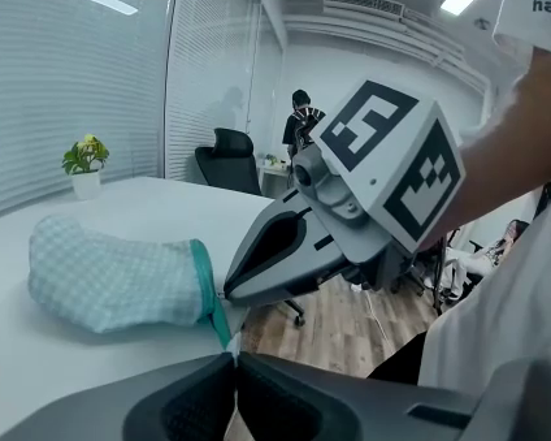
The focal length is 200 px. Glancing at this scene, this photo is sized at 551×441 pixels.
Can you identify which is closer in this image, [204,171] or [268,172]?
[204,171]

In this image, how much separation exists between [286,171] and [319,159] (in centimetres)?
240.6

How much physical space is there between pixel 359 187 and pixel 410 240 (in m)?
0.04

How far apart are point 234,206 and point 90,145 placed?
38.2cm

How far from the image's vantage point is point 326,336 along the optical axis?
3.557 ft

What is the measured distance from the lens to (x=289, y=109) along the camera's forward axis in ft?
9.11

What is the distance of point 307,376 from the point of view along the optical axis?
0.230 ft

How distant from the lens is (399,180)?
8.6cm

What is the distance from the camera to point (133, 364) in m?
0.09

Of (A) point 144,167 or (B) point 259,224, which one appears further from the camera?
(A) point 144,167

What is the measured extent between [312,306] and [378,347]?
530 millimetres

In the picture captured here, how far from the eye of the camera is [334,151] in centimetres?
12.2

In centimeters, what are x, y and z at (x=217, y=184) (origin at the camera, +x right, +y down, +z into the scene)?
(-31.7, -21.2, 107.3)

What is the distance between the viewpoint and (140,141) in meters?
0.64

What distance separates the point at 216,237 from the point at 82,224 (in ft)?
0.82

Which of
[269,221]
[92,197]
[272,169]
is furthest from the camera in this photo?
[272,169]

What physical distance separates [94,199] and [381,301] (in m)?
2.01

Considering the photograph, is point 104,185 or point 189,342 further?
point 104,185

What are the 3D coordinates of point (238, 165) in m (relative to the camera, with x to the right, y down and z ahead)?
(-0.233, -0.363, 1.275)

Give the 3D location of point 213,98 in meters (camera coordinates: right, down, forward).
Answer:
(-0.338, -0.760, 1.096)

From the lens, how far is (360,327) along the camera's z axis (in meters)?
1.23

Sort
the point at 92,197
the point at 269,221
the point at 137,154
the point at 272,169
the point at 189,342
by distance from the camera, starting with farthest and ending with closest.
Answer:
the point at 272,169
the point at 137,154
the point at 92,197
the point at 269,221
the point at 189,342

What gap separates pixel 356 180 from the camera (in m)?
0.10
